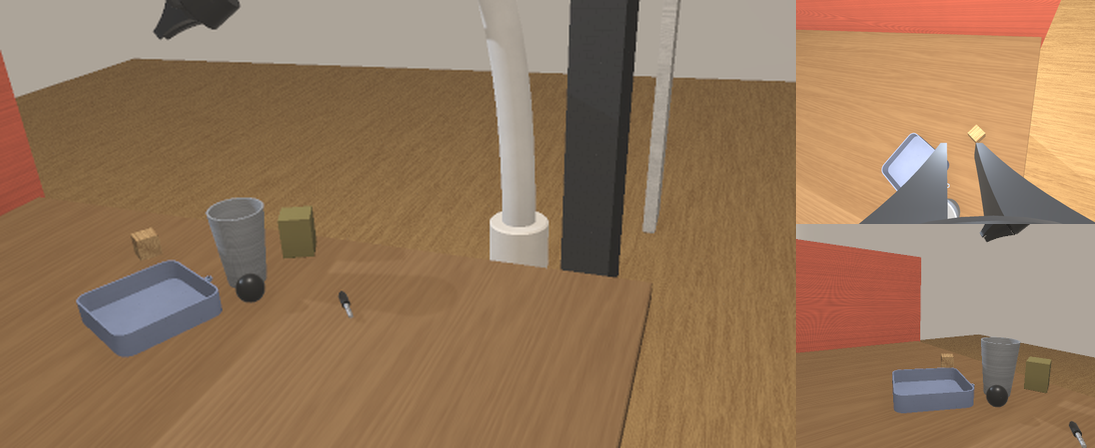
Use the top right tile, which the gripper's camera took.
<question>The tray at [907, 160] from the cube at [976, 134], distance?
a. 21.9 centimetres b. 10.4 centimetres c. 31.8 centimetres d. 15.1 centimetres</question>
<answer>a</answer>
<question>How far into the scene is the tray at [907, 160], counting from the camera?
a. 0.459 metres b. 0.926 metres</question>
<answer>a</answer>
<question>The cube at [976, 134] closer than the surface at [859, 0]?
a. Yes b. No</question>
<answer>a</answer>
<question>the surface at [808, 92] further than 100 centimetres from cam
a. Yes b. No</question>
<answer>b</answer>
